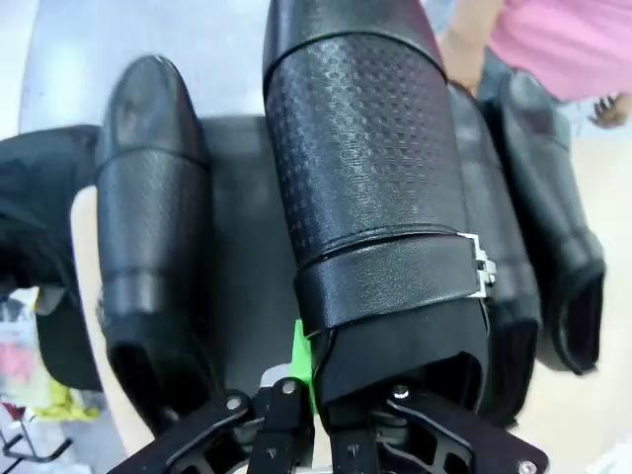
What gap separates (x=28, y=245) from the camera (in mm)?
593

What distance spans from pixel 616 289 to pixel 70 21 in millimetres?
2035

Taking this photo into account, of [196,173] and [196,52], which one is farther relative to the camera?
[196,52]

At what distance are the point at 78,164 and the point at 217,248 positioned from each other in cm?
40.5

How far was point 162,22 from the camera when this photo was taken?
3.782 feet

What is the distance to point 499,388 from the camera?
225mm

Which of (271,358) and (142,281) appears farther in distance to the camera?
(271,358)

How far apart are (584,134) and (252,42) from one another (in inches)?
46.25

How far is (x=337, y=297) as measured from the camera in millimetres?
100

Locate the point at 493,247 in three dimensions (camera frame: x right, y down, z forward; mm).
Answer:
(119, 3, 225)

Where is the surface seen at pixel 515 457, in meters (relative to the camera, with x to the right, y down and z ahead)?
(0.048, 0.053, 0.067)

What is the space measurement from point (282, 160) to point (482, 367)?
0.312 ft

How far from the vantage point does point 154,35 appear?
1.152 meters

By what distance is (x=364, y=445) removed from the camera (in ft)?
0.264

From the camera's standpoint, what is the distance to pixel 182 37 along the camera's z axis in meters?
1.164

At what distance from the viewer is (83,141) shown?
48.6cm

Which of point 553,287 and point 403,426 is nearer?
point 403,426
